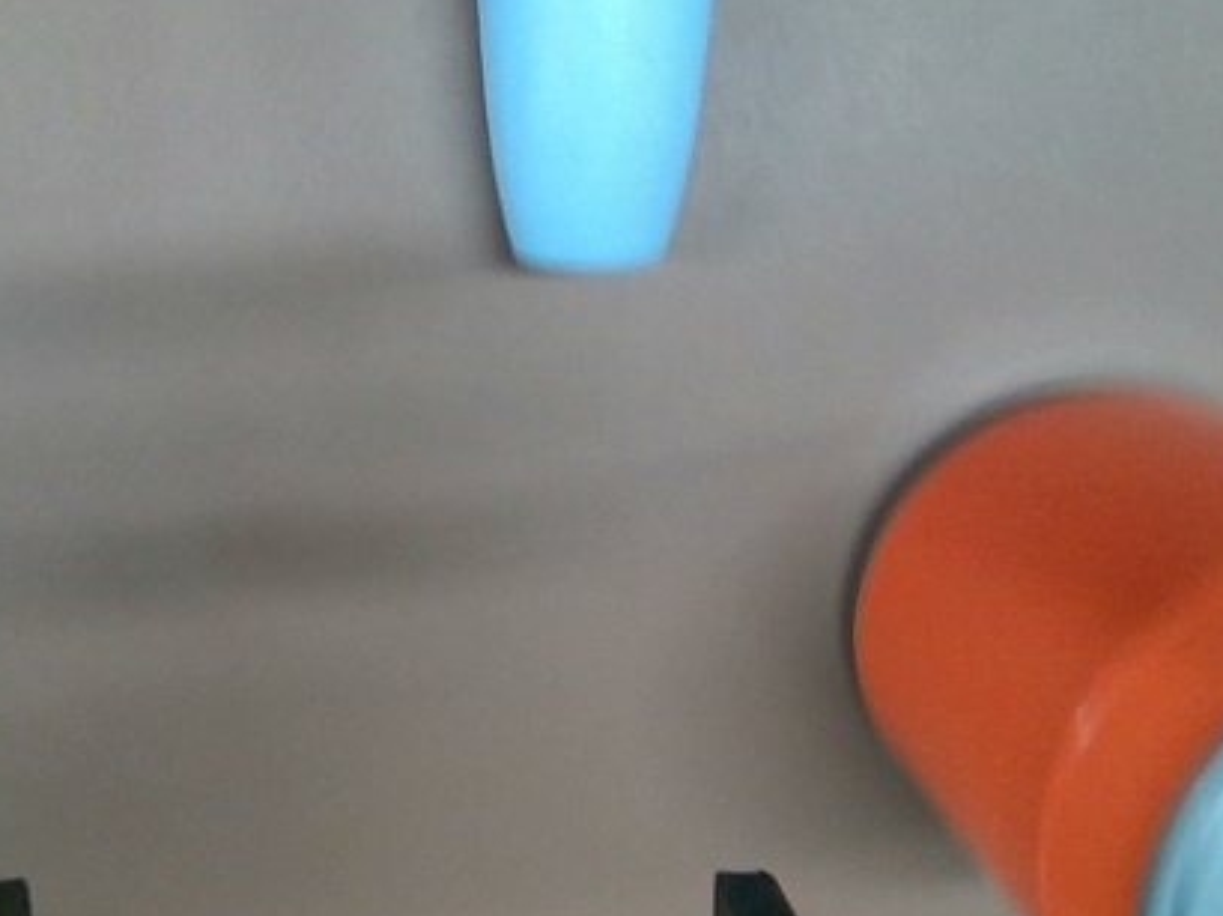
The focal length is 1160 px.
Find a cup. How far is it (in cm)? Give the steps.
Position in the image: (595, 91)
Edges: (481, 93), (702, 93)
Size in the image = 702 − 481 = 221 px
True size ≈ 7.2 cm
Distance = focal length × true size ÷ size in the image = 1160 × 7.2 ÷ 221 = 37.8 cm
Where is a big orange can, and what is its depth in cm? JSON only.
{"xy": [1072, 675], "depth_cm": 30.9}
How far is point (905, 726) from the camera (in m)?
0.407
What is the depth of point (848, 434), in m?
0.448
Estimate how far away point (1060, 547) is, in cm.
34.3
